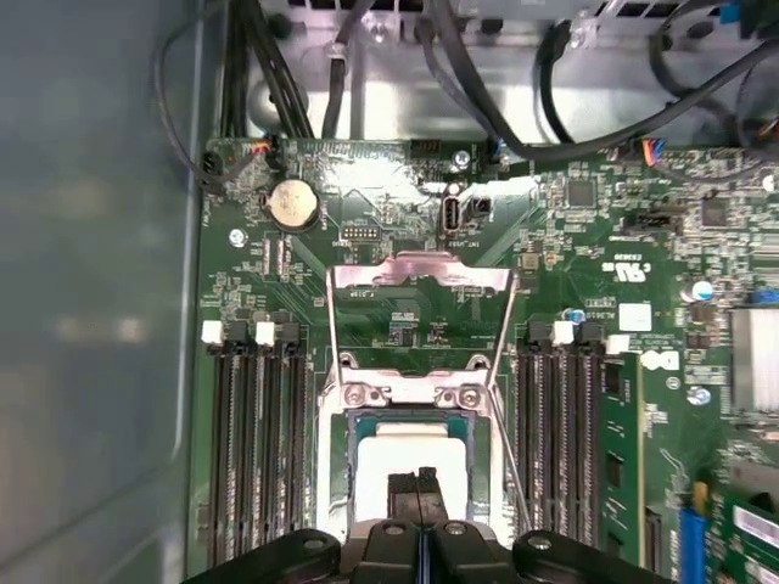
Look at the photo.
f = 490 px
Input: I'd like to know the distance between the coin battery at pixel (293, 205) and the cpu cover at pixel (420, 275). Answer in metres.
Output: 0.060 metres
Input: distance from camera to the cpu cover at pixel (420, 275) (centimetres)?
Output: I'd say 19.6 centimetres.
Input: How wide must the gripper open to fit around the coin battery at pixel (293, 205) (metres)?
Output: Best guess: 0.021 metres.
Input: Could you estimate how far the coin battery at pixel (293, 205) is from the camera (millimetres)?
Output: Approximately 200 millimetres.
